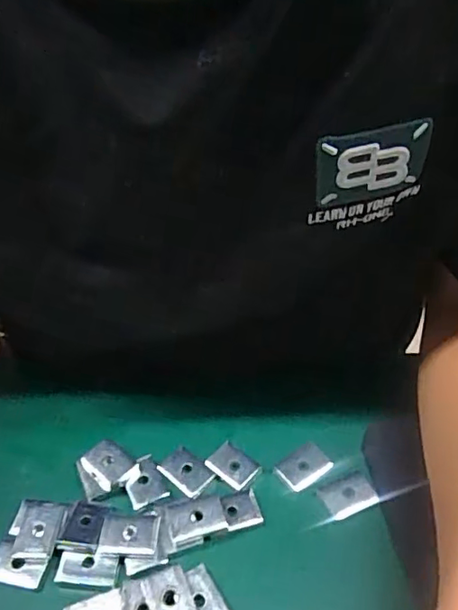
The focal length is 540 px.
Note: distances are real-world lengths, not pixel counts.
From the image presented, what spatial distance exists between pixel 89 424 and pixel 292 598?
0.150 m

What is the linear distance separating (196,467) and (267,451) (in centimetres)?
4.2

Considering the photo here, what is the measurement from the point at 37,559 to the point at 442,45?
0.910ft

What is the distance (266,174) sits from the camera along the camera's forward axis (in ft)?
0.715

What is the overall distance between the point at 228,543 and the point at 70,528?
7.9 centimetres

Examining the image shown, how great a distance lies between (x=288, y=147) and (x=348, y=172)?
1.00 inches

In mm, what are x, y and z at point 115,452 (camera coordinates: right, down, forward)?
(-63, 83, 304)

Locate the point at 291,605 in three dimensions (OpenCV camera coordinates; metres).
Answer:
(0.029, 0.139, 0.252)

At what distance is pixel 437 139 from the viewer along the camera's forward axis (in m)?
0.211

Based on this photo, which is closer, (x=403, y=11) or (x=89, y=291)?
(x=403, y=11)

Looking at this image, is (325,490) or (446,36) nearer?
(446,36)

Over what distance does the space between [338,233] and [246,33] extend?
3.83 inches

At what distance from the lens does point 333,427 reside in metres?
0.319

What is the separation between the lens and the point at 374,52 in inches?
7.41

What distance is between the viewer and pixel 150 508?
0.931ft

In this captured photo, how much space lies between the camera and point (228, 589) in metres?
0.253

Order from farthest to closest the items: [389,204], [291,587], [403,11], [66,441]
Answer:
[66,441]
[291,587]
[389,204]
[403,11]

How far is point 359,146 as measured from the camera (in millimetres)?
206

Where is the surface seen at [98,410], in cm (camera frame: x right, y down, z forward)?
(-8.0, 6.5, 33.3)

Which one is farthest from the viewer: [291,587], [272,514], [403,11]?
[272,514]

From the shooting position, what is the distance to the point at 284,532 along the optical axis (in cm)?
27.8

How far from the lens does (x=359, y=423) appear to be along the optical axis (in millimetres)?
319
